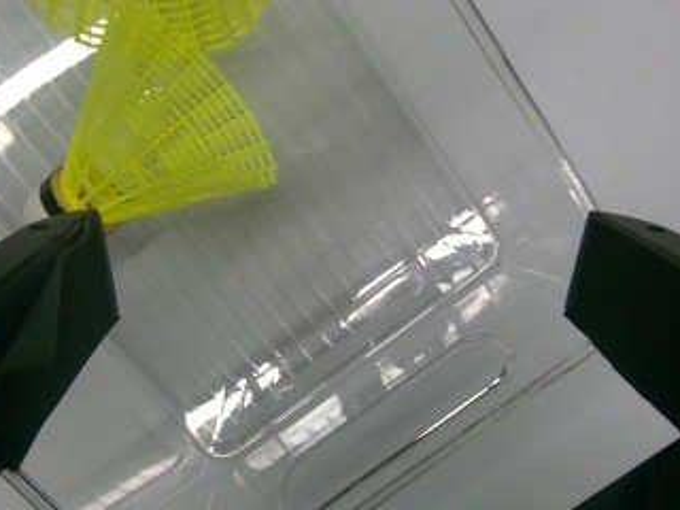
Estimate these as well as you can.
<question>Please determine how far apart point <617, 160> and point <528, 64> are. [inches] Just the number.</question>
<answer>2.6</answer>
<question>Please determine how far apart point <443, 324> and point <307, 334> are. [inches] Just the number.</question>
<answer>2.3</answer>
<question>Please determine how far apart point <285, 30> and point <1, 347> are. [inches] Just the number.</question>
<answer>6.9</answer>
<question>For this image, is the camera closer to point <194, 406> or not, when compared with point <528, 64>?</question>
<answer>Yes</answer>
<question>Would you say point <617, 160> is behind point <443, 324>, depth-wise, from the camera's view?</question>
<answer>Yes</answer>
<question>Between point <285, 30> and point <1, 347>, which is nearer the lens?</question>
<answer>point <1, 347></answer>
